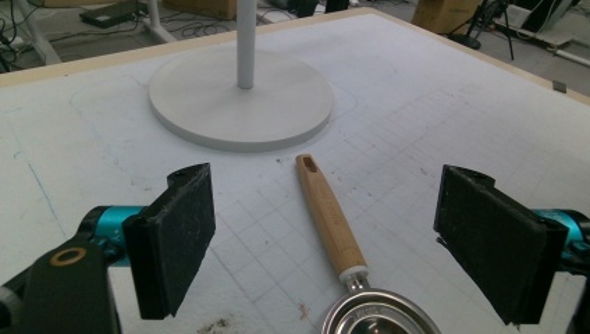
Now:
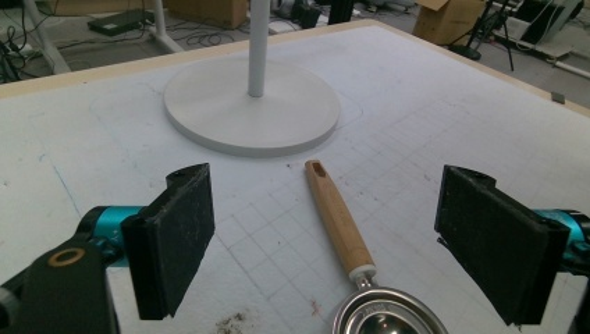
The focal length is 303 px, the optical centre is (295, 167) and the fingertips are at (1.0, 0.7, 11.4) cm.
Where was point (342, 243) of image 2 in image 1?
[332, 242]
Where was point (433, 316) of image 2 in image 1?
[427, 319]
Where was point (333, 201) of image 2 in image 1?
[324, 197]
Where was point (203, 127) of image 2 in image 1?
[190, 121]
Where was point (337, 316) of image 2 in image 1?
[326, 320]
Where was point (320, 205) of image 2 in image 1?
[311, 202]
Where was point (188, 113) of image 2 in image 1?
[174, 106]
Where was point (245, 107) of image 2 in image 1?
[234, 100]
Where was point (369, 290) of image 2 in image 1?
[360, 292]
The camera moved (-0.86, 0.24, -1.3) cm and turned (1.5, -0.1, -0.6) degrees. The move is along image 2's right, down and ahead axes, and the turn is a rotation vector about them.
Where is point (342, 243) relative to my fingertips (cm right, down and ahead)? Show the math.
Same point in image 1: (332, 242)
Lens distortion: small
Without the rotation = (332, 242) rotated by (-1.5, 0.1, 0.6) degrees = (332, 251)
Disparity in x = 332 - 342 = -10 px
Pixels from centre = 332 - 295 = 37 px
Depth = (focal length * move right - pixels from centre * move ahead) / disparity = (303 * (-0.86) - 37 * (-1.3)) / (-10) = (-260.58 - (-48.1)) / (-10) = -212.48 / (-10) = 21.2 cm
Right of the camera = (x - centre x) * depth / focal length = (342 - 295) * 21.2 / 303 = 3.3 cm
Down from the camera = (y - centre y) * depth / focal length = (243 - 167) * 21.2 / 303 = 5.3 cm
From the fingertips = (right, down, depth) - fingertips = (3.3, 5.3, 21.2) - (1.0, 0.7, 11.4) = (2.3, 4.6, 9.8) cm
Between the fingers? no
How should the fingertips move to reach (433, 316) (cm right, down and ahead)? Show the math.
Same point in image 1: (427, 319)
Lens distortion: small
Without the rotation = (427, 319) rotated by (-1.5, 0.1, 0.6) degrees = (428, 331)
Disparity in y = 331 - 316 = 15 px
Pixels from centre = 331 - 167 = 164 px
Depth = (focal length * move down - pixels from centre * move ahead) / disparity = (303 * 0.24 - 164 * (-1.3)) / 15 = (72.72 - (-213.2)) / 15 = 285.92 / 15 = 19.1 cm
Right of the camera = (x - centre x) * depth / focal length = (433 - 295) * 19.1 / 303 = 8.7 cm
Down from the camera = (y - centre y) * depth / focal length = (316 - 167) * 19.1 / 303 = 9.4 cm
From the fingertips = (right, down, depth) - fingertips = (8.7, 9.4, 19.1) - (1.0, 0.7, 11.4) = (7.7, 8.7, 7.7) cm
Between the fingers? no
